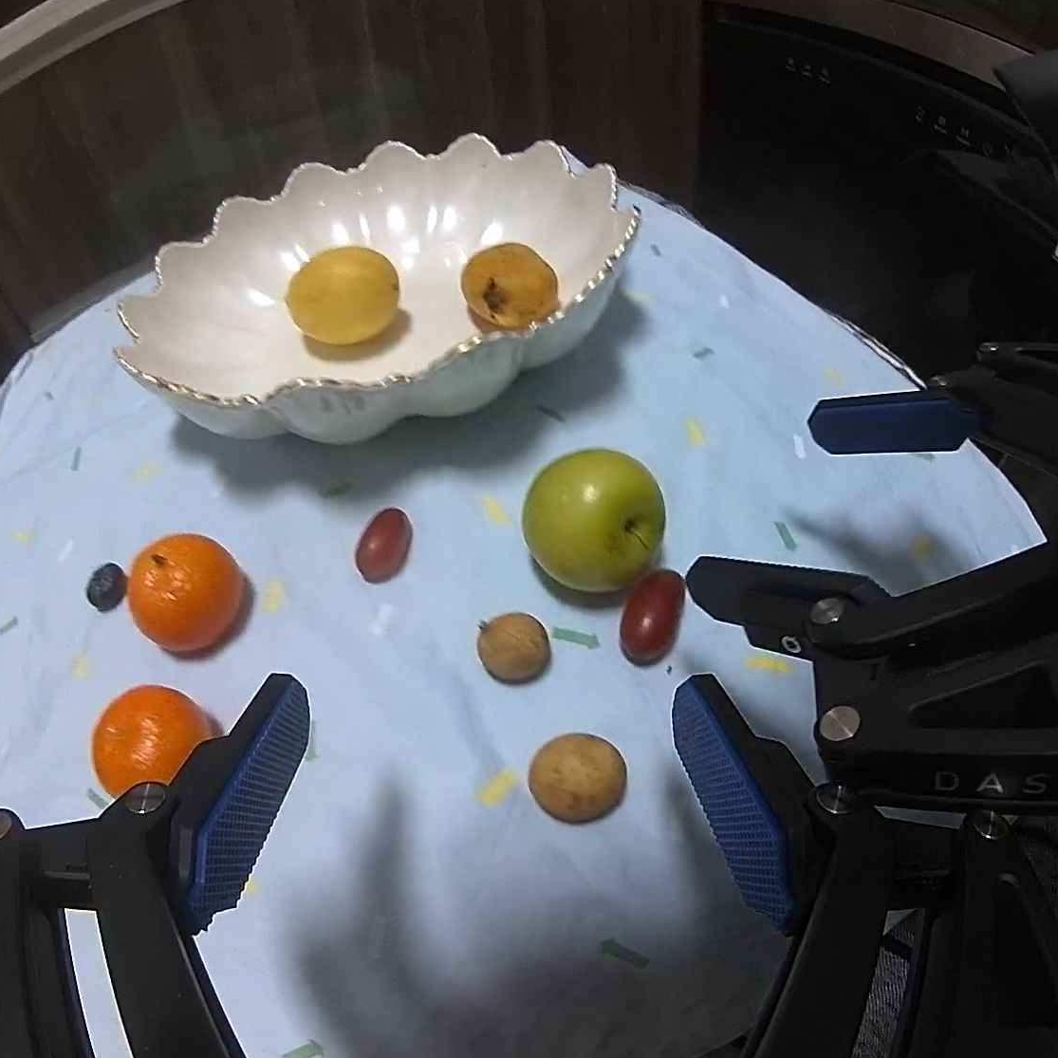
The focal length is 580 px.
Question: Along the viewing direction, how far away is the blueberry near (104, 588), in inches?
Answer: Approximately 8.4 in.

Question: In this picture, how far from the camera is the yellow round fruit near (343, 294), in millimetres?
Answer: Approximately 263 mm.

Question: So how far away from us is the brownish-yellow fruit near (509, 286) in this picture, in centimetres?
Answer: Approximately 26.0 cm.

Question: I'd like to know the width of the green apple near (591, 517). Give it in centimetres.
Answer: Approximately 4.8 cm.

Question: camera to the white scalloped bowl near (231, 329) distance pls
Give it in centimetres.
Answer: Approximately 31.5 cm.

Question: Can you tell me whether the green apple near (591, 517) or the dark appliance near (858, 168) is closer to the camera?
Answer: The green apple.

